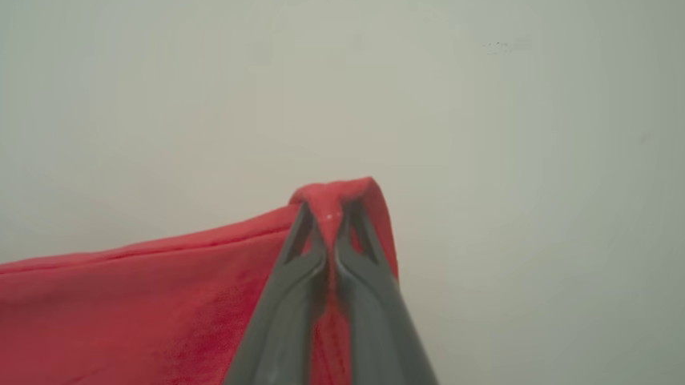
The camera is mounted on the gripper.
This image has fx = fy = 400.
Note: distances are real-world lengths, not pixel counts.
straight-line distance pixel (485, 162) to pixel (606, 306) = 15.2 cm
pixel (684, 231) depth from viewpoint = 29.4 cm
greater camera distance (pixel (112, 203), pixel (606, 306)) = pixel (112, 203)
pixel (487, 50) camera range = 32.4 cm
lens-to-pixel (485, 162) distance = 33.6 cm
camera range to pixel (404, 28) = 33.9 cm
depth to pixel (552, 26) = 30.8 cm
